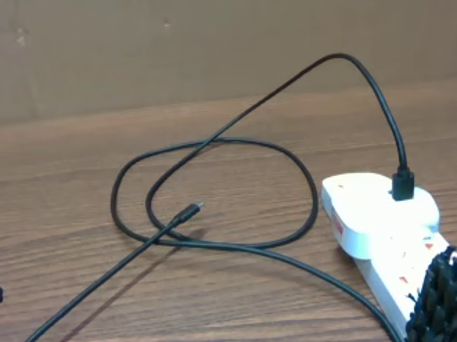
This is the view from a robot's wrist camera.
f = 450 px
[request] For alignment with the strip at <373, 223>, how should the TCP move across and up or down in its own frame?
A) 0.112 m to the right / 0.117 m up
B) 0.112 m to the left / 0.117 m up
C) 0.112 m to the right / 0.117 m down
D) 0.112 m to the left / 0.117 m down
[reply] C
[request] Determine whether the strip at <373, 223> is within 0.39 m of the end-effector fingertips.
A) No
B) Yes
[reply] B
